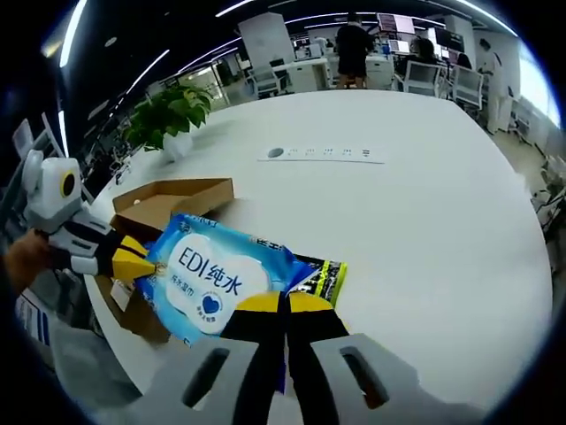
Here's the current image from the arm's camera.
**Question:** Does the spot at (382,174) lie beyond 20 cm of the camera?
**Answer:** Yep.

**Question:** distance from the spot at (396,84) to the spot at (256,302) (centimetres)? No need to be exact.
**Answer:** It comes to 273 cm.

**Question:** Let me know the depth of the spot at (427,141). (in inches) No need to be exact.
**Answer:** About 13 in.

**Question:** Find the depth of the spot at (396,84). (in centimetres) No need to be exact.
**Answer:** Somewhere near 168 cm.

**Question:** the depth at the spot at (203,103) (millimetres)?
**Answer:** The spot at (203,103) sits about 590 mm away.

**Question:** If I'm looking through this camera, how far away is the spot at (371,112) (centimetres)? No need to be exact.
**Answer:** 49 cm.

